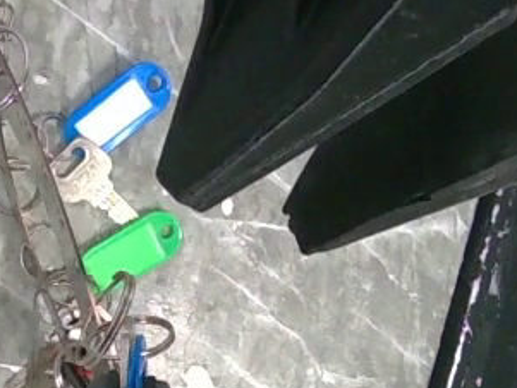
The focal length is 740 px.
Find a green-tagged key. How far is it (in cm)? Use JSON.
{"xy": [146, 241], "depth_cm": 31.0}
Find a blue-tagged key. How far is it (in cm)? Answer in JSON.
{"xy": [117, 112], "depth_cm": 29.4}
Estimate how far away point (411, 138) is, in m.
0.126
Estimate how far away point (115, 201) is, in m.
0.309
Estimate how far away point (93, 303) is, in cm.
29.8
